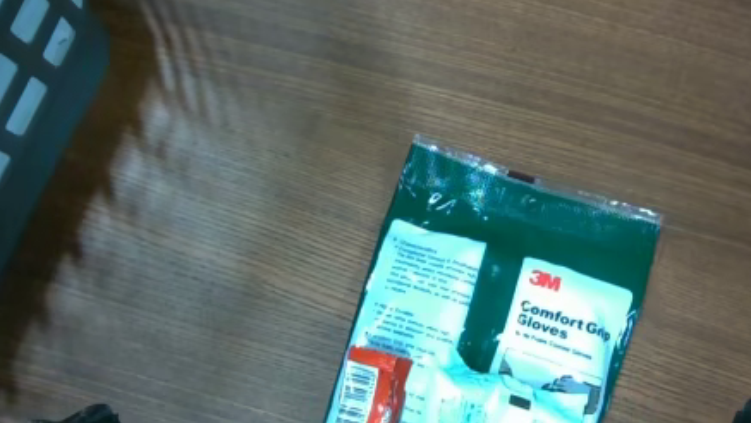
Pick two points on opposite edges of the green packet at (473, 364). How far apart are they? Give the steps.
Actual span ~ 13.7 cm
Endpoints: (353, 327), (607, 407)
Span in pixels = sqrt((607 - 353)**2 + (407 - 327)**2) = 266 px
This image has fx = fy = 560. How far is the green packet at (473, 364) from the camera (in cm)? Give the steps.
Depth = focal length * actual span / span in pixels = 560 * 13.7 / 266 = 28.8 cm
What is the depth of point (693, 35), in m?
0.328
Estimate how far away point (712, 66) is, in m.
0.325
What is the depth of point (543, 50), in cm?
32.4
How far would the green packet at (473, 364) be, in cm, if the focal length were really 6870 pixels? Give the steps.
Depth = focal length * actual span / span in pixels = 6870 * 13.7 / 266 = 353.8 cm
